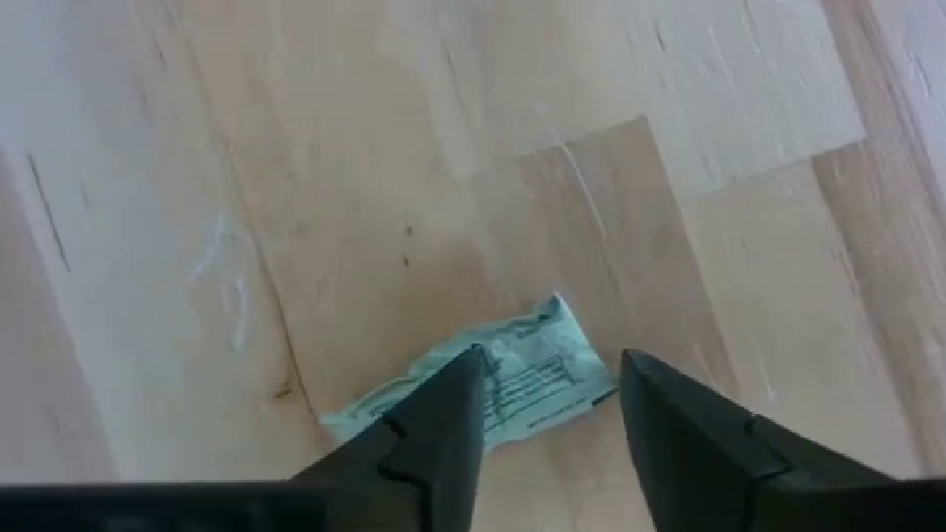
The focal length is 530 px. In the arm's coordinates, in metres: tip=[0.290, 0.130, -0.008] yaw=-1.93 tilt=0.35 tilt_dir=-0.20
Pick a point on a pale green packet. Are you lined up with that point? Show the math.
Pale green packet: at (547, 377)
Going straight down, the gripper lands at: (565, 377)
Error right in the picture ≈ -0.004 m
Error up in the picture ≈ 0.000 m
Picture right, in the arm's axes = (cos(yaw), sin(yaw)) = (cos(-1.93), sin(-1.93)) = (-0.352, -0.936)
Picture up, in the arm's axes = (-sin(yaw), cos(yaw)) = (0.936, -0.352)
Move = error right × picture right + error up × picture up = -0.004 × (-0.352, -0.936) + 0.000 × (0.936, -0.352) = (0.001, 0.004) m
Target = tip + move = (0.290, 0.130) + (0.001, 0.004) = (0.291, 0.134) m
Length of the move = √(0.001² + 0.004²) = 0.004 m
Lined up (within 0.02 m)? 0.004 < 0.02, so yes
